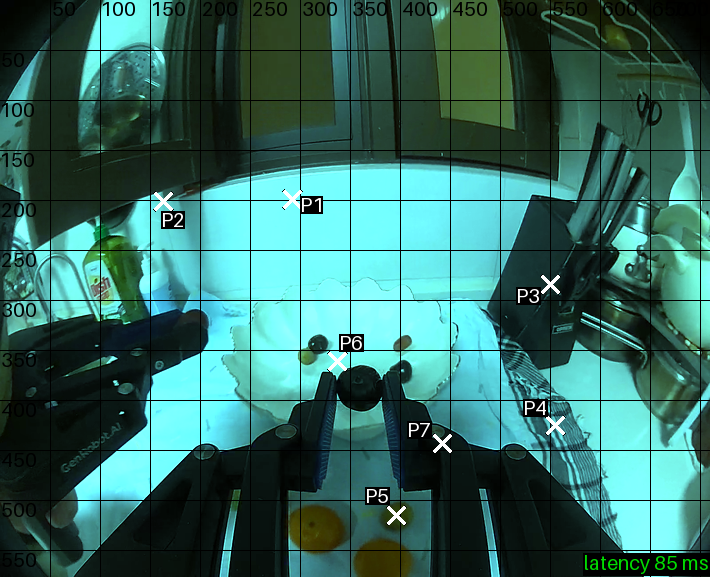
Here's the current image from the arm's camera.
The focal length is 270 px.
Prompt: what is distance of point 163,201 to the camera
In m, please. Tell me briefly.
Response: The depth is 0.363m.

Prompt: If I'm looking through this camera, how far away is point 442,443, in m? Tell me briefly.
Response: That's 0.069m.

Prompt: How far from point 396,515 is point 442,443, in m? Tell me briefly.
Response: Just about 0.167m.

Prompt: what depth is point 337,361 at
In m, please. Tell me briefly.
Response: It's about 0.364m away.

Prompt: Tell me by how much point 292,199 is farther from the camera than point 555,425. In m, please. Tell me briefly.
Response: It's 0.143m farther away.

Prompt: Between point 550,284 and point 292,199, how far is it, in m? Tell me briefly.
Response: Approximately 0.374m.

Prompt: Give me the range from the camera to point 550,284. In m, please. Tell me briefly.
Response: About 0.271m.

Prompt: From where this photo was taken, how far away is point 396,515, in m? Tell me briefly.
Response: The depth is 0.173m.

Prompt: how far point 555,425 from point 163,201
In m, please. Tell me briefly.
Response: Around 0.670m, point to point.

